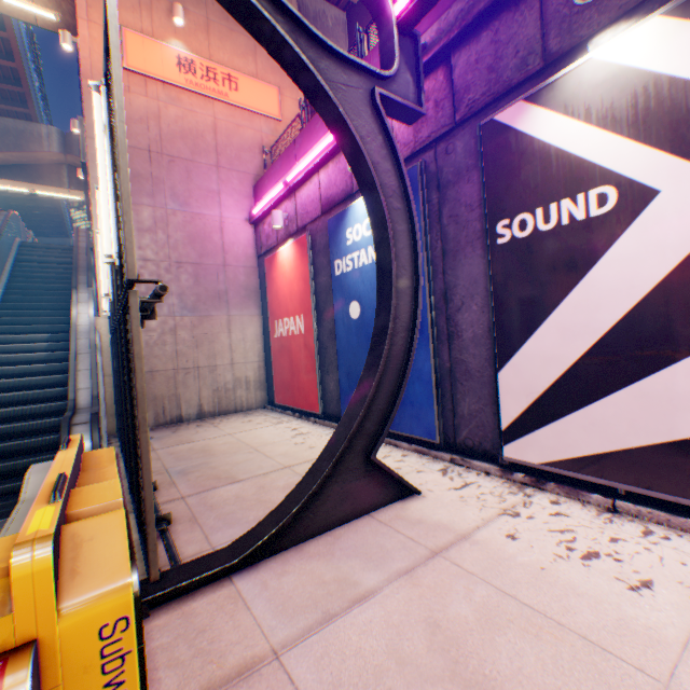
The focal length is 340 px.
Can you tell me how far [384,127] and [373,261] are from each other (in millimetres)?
2414

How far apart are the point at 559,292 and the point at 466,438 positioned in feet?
7.82

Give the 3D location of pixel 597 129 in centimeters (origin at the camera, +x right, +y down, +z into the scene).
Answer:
(250, -213, 341)

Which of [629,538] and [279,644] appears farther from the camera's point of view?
[629,538]

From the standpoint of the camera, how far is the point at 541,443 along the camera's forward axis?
4043mm

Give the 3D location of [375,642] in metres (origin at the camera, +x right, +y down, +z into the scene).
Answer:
(0.19, 1.88, 2.18)

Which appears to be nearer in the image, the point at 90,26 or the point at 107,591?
the point at 107,591

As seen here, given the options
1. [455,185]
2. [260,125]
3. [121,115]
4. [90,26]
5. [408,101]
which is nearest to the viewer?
[121,115]

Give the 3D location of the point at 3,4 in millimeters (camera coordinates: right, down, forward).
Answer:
(-9898, -9867, 10008)

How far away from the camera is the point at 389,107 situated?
14.1ft

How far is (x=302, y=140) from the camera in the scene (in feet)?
27.6

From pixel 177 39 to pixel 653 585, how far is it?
48.4 feet

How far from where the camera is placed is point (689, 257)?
9.66 feet

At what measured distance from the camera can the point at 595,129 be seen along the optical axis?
343 cm

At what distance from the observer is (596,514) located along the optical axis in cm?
346

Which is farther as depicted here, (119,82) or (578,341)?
(578,341)

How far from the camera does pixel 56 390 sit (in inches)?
268

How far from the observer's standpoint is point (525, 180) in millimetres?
4008

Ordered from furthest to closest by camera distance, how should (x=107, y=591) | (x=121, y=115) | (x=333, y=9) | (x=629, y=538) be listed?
(x=333, y=9) > (x=629, y=538) > (x=121, y=115) > (x=107, y=591)

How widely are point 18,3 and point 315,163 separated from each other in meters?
10.7

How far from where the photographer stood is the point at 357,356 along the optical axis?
687 cm

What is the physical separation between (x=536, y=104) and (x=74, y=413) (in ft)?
24.2

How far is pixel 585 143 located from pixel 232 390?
9761mm
